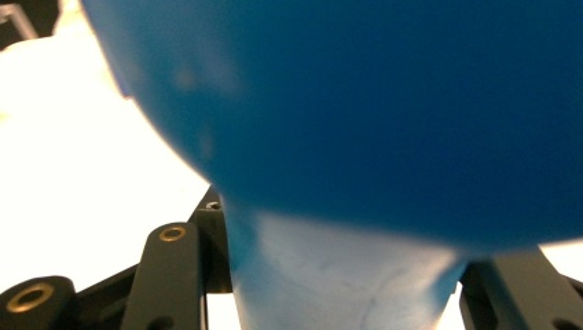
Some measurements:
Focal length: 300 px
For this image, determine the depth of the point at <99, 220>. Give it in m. The camera is 0.268 metres from the point at <99, 220>.
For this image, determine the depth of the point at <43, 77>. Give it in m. The camera is 0.429 metres from the point at <43, 77>.
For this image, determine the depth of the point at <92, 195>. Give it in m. The camera is 0.287 metres from the point at <92, 195>.
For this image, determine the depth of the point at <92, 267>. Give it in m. The camera is 0.238 metres from the point at <92, 267>.
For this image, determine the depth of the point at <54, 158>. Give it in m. The camera is 0.319 metres from the point at <54, 158>.
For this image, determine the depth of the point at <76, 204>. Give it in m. The camera is 0.279 metres from the point at <76, 204>.
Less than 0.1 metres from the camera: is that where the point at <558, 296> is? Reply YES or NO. YES
